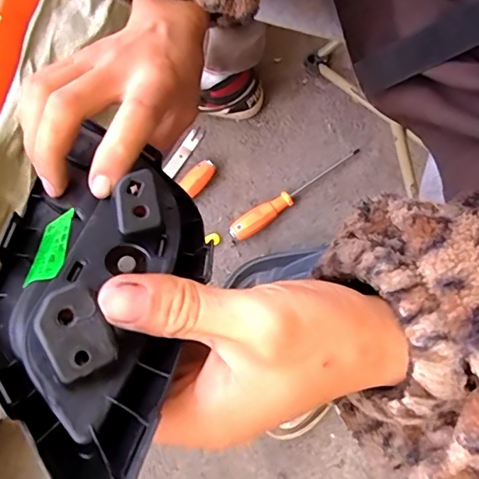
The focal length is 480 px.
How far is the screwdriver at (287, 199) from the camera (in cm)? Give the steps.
Edge pixels: (230, 237), (359, 150)
Real size parallel to the image plane ≈ 25.5 cm
Apparent size = √((359 − 230)² + (237 − 150)²) = 156 px
Distance = focal length × real size ÷ apparent size = 480 × 25.5 ÷ 156 = 78.5 cm
